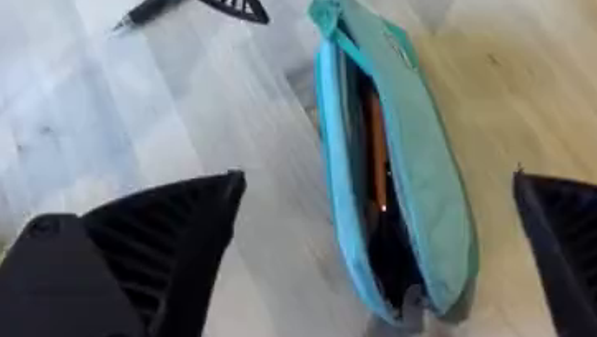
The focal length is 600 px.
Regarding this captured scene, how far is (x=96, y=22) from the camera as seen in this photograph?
571mm

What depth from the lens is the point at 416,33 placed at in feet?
1.549

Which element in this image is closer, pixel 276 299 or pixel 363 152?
pixel 363 152

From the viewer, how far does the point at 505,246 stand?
0.400 m

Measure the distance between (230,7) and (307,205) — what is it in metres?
0.160

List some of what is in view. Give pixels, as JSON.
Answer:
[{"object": "open bag", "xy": [391, 179]}]

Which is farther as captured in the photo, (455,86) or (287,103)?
(287,103)

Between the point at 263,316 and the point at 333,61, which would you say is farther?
the point at 263,316

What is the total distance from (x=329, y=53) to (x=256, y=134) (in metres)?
0.128

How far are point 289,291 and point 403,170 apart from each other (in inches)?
5.65

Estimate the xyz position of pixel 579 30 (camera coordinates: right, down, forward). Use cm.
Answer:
(21.3, -10.5, 43.2)

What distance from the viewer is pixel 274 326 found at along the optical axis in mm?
431

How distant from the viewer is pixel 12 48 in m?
0.588

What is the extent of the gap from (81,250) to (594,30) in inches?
16.25

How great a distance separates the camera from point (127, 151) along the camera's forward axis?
0.514 metres

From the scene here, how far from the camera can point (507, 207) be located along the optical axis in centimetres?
40.8

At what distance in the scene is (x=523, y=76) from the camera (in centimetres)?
43.4

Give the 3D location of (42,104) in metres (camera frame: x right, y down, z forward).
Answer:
(-0.222, -0.057, 0.557)
